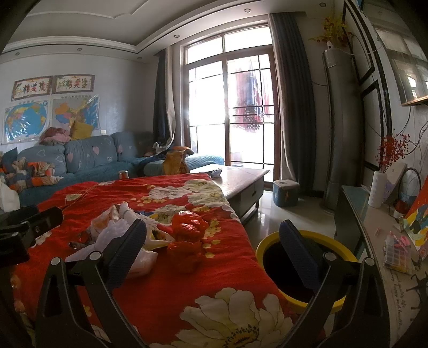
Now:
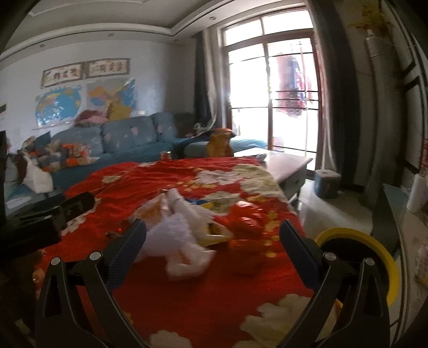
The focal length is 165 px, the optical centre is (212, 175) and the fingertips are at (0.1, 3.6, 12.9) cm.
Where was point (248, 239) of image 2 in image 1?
[183, 241]
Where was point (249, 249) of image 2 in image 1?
[185, 250]
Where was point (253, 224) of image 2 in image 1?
[189, 228]
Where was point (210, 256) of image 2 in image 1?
[151, 256]
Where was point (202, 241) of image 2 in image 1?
[147, 245]
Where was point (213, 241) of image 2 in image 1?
[157, 245]
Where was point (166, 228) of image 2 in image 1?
[112, 229]
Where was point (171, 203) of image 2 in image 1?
[121, 214]
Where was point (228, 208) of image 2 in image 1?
[172, 218]
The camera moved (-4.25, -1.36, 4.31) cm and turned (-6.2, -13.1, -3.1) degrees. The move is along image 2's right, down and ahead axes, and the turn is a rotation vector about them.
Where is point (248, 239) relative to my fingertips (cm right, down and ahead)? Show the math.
Match in image 1: (183, 241)
Lens distortion: too large to triangulate
Depth by eye ≈ 21.5 cm
Right of the camera ≈ 5.0 cm
Down from the camera ≈ 9.0 cm
Offset = (right, down, depth) − fingertips = (5.0, 9.0, 21.5) − (0.1, 3.6, 12.9) = (4.9, 5.4, 8.6) cm
Between the fingers? no
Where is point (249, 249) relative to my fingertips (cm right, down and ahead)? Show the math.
Match in image 1: (185, 250)
Lens distortion: too large to triangulate
Depth by eye ≈ 20.7 cm
Right of the camera ≈ 5.0 cm
Down from the camera ≈ 10.2 cm
Offset = (right, down, depth) − fingertips = (5.0, 10.2, 20.7) − (0.1, 3.6, 12.9) = (4.9, 6.6, 7.8) cm
Between the fingers? no
